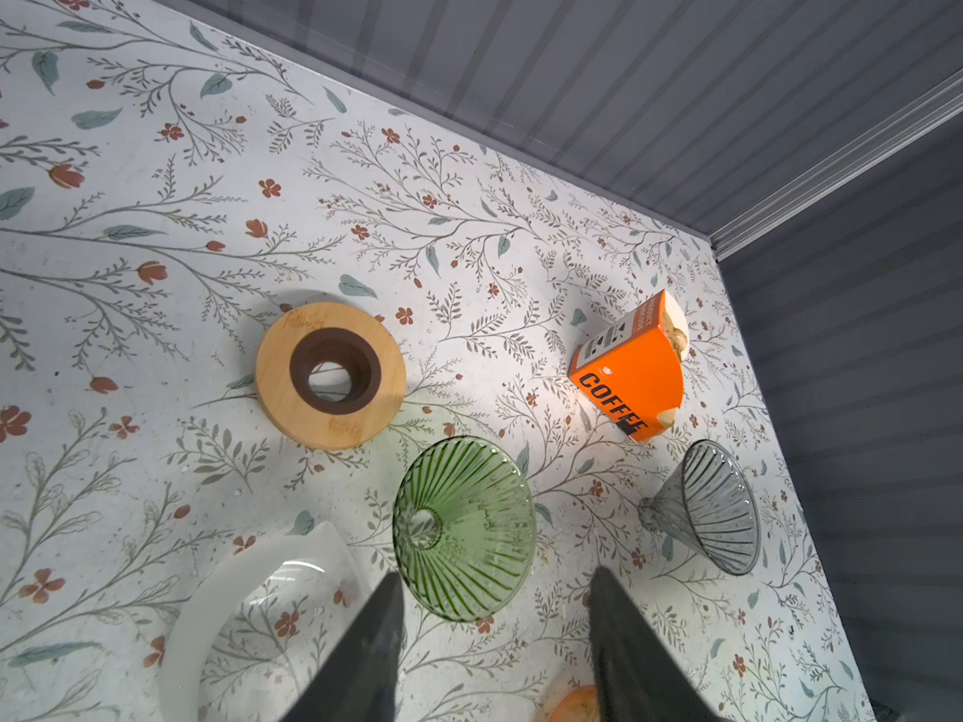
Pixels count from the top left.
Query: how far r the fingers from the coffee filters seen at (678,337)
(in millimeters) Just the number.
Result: 353
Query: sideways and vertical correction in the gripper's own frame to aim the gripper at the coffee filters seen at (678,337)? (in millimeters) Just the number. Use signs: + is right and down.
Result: 180, 68
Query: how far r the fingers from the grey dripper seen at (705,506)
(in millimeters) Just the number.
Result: 390
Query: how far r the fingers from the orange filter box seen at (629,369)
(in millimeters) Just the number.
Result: 329
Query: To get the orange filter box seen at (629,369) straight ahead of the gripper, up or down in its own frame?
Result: down
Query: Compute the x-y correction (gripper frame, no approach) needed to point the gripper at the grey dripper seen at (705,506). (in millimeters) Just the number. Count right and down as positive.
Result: 215, 218
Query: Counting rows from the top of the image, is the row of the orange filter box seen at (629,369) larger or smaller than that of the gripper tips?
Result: smaller
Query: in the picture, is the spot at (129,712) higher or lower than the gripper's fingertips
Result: lower
